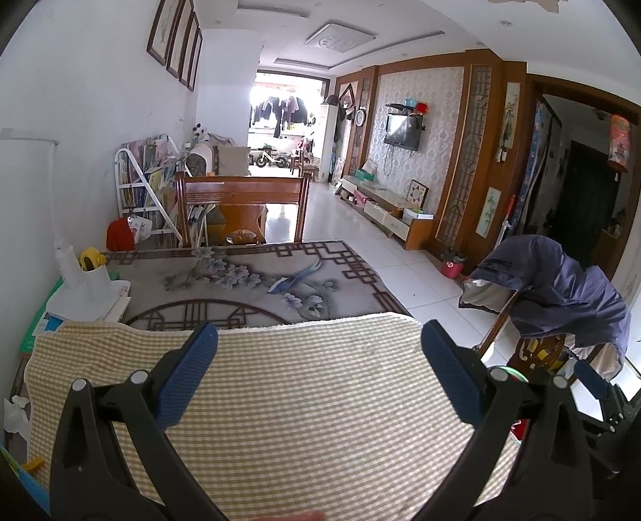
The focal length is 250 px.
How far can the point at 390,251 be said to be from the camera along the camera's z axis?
261.5 cm

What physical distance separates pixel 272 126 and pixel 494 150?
443.7 centimetres

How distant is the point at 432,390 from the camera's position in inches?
14.23

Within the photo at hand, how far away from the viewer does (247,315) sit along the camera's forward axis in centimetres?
47.8

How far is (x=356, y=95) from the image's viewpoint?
3.822 meters

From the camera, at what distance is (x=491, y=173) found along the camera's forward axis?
188.0cm

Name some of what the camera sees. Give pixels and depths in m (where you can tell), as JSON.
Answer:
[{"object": "crumpled white tissue", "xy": [15, 416]}, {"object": "small yellow scrap", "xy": [35, 464]}, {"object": "yellow checked cloth", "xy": [280, 403], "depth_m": 0.321}, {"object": "floral table mat", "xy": [240, 281], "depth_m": 0.573}]

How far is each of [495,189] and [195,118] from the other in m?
3.694

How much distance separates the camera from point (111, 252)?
0.566 m

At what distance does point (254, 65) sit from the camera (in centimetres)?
257.4

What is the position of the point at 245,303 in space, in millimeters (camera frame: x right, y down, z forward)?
(-157, 91, 509)

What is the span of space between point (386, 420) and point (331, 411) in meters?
0.083

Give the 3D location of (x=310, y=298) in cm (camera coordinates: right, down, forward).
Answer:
(-2.2, 8.4, 55.8)

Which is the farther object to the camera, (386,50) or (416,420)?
(386,50)

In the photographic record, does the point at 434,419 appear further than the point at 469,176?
No

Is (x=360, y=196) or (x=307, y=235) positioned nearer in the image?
(x=307, y=235)

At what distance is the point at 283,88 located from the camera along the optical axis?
4343 millimetres

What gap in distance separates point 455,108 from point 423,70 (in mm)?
864
